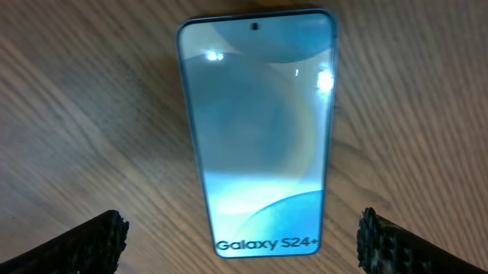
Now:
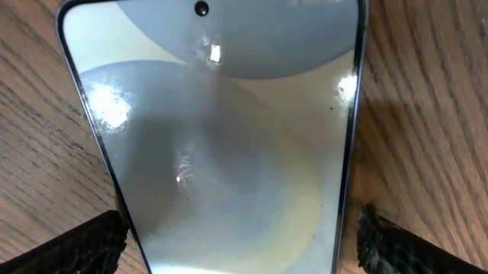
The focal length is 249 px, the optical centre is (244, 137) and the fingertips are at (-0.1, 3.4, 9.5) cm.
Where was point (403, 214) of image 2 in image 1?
[365, 150]
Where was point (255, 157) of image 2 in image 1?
[277, 111]
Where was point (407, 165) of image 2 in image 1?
[365, 116]
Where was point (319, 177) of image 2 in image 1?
[313, 122]
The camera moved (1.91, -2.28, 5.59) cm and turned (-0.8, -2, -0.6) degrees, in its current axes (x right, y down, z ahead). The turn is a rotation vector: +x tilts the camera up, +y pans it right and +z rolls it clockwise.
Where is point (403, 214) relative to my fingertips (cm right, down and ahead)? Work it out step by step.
In image 1: (365, 150)
Lens distortion: small
Corrected for the turn = (365, 150) rotated by (0.8, 2, 0.6) degrees = (376, 148)
Disparity in y = 148 − 214 = -66 px
Pixels from centre = 148 − 137 = 11 px
Depth = (focal length × move down − pixels from centre × move ahead) / disparity = (249 × (-2.28) − 11 × 5.59) / (-66) = (-567.72 − 61.49) / (-66) = -629.21 / (-66) = 9.5 cm
Right of the camera = (x − centre x) × depth / focal length = (403 − 244) × 9.5 / 249 = 6.1 cm
Down from the camera = (y − centre y) × depth / focal length = (214 − 137) × 9.5 / 249 = 2.9 cm
Offset = (right, down, depth) − fingertips = (6.1, 2.9, 9.5) − (-0.1, 3.4, 9.5) = (6.2, -0.5, 0.0) cm
Would closing now pinch that exact spot? no
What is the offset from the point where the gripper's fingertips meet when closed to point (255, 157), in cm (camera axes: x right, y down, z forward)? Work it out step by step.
In image 1: (277, 111)
Lens distortion: small
Corrected for the turn = (277, 111) rotated by (0.8, 2, 0.6) degrees = (286, 108)
Disparity in y = 108 − 157 = -49 px
Pixels from centre = 108 − 137 = -29 px
Depth = (focal length × move down − pixels from centre × move ahead) / disparity = (249 × (-2.28) − (-29) × 5.59) / (-49) = (-567.72 − (-162.11)) / (-49) = -405.61 / (-49) = 8.3 cm
Right of the camera = (x − centre x) × depth / focal length = (255 − 244) × 8.3 / 249 = 0.4 cm
Down from the camera = (y − centre y) × depth / focal length = (157 − 137) × 8.3 / 249 = 0.7 cm
Offset = (right, down, depth) − fingertips = (0.4, 0.7, 8.3) − (-0.1, 3.4, 9.5) = (0.5, -2.7, -1.2) cm
Would closing now pinch that exact spot? no
